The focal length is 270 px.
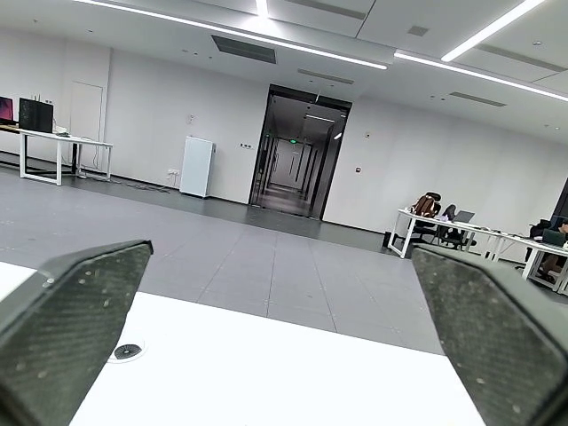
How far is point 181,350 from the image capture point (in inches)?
14.45

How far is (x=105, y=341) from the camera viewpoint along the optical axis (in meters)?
0.07

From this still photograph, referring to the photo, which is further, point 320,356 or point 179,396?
point 320,356

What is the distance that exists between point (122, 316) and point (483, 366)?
3.74 inches

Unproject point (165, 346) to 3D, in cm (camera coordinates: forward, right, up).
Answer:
(36.6, -15.9, -15.8)

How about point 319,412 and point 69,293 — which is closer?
point 69,293

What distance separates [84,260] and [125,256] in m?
0.01

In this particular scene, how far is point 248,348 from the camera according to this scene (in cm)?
39.7

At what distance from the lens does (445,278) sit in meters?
0.08

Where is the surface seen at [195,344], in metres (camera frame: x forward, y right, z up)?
(0.382, -0.123, -0.163)

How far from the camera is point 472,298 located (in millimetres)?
66

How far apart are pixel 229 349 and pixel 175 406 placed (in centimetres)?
10.9

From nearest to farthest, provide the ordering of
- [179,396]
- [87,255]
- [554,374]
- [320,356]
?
1. [554,374]
2. [87,255]
3. [179,396]
4. [320,356]

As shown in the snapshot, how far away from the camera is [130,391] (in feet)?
0.95

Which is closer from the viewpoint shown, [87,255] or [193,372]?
[87,255]

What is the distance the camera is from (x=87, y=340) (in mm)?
64

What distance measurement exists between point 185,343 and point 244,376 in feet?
0.33

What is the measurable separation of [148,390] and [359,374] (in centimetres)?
27.6

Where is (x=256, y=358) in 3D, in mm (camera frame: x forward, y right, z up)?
(379, -36, -182)

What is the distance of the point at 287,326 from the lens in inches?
18.52

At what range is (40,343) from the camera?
0.168 feet

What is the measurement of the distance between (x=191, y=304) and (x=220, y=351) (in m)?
0.12

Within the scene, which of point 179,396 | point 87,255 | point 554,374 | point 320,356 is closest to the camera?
point 554,374
